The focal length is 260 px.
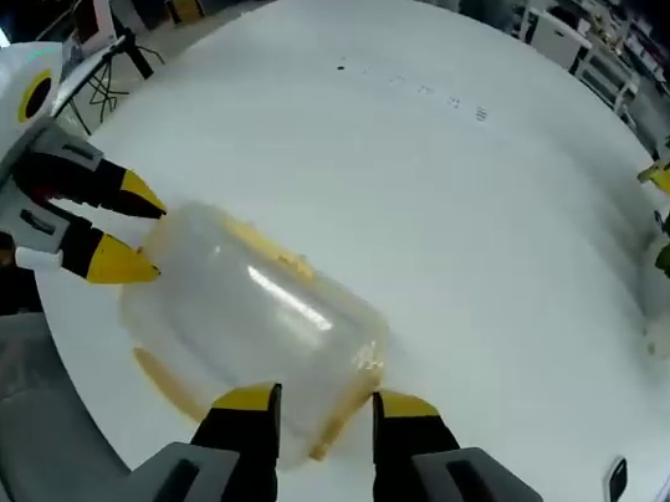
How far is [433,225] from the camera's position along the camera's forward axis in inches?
8.89

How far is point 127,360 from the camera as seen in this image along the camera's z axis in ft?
0.631

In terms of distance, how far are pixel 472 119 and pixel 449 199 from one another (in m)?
0.146

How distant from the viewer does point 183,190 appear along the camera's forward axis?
25.9 cm

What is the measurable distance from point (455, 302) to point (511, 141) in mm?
237

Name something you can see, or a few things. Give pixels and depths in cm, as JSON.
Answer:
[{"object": "bench", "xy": [448, 195], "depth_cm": 23.6}]

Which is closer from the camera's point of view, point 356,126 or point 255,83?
point 356,126

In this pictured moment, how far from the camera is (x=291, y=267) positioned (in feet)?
0.710

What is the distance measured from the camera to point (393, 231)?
0.740 feet

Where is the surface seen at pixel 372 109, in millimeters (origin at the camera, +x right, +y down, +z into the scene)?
(46, -171, 284)

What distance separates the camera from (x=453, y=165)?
0.818 ft

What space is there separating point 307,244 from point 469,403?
19.5 cm

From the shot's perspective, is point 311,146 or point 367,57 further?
point 367,57

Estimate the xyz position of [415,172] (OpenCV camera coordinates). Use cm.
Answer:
(8.1, -8.0, 24.7)

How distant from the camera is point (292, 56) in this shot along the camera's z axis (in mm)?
354

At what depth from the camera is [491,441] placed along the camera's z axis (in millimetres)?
154

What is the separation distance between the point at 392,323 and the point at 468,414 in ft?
0.347
